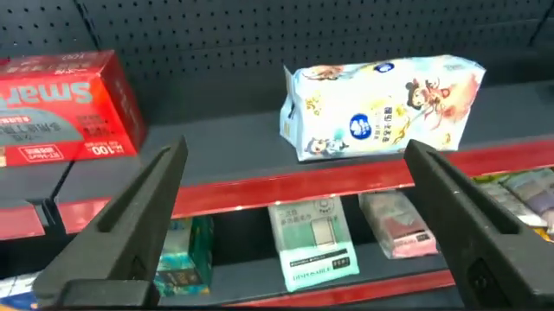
foreground pick, the point at <174, 100> vs the point at <50, 156> ... The point at <50, 156>
the point at <357, 143> to the point at <496, 118> straight line ... 24.3 centimetres
3D distance between the point at <292, 178> and the point at <50, 156> ... 32.5 centimetres
the point at <292, 178> range from camera ... 35.9 centimetres
the point at <171, 28> depth from viewpoint ... 50.8 centimetres
distance between the point at <174, 100> and the point at <171, 28> ... 13.6 centimetres
